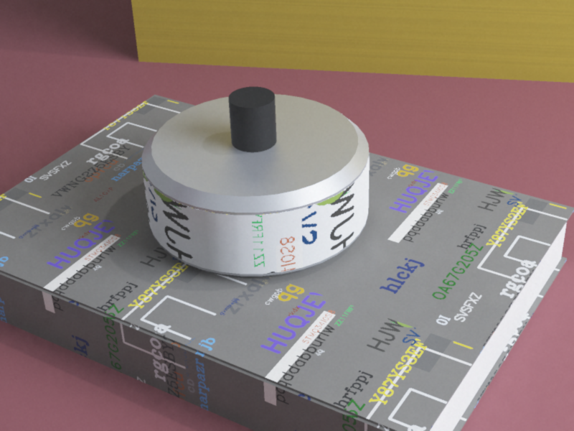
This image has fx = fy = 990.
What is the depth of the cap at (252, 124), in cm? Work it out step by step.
Actual size ≈ 2.4 cm
Endpoints: (250, 87), (255, 151)
Apparent size = √((255 - 250)² + (151 - 87)²) = 64 px
Depth = focal length × actual size / apparent size = 990 × 2.4 / 64 = 37.1 cm
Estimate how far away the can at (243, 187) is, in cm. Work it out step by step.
Actual size ≈ 8.1 cm
Endpoints: (145, 193), (368, 180)
Apparent size = √((368 - 145)² + (193 - 180)²) = 223 px
Depth = focal length × actual size / apparent size = 990 × 8.1 / 223 = 36.0 cm
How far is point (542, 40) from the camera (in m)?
0.53
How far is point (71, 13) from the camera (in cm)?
63.8
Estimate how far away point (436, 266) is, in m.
0.36
